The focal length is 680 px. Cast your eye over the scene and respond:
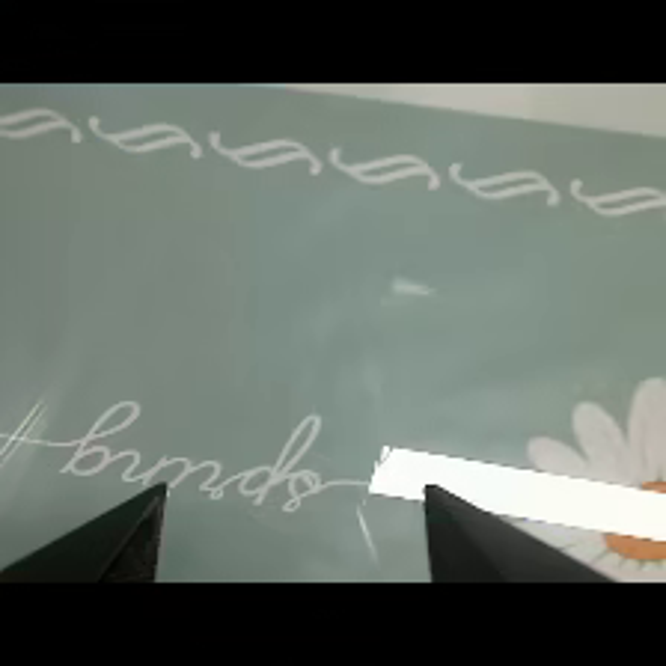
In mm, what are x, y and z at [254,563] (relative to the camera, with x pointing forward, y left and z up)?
(292, 15, -83)

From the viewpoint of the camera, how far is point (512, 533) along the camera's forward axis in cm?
15.7

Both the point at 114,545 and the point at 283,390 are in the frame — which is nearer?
the point at 114,545

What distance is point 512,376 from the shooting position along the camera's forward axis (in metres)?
0.25

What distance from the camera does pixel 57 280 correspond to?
0.776ft

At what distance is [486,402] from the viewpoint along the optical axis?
252 mm

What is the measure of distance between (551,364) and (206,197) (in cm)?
13.4

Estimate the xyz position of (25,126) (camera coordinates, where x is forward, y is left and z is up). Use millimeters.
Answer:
(213, 82, 76)

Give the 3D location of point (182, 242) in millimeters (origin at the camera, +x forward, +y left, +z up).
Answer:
(228, 36, 43)

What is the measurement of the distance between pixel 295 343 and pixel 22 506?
0.14 m

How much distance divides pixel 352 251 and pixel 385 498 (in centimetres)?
10.4

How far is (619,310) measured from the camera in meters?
0.23

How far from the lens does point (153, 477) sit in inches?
10.78

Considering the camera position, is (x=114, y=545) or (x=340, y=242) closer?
(x=114, y=545)

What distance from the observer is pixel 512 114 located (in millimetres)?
206

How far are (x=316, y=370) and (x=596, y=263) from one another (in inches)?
3.96

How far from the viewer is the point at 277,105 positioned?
0.681 ft

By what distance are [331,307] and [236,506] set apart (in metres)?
0.10

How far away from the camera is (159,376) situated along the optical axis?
0.25 metres

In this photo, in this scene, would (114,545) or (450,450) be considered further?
(450,450)

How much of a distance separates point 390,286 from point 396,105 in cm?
5.8
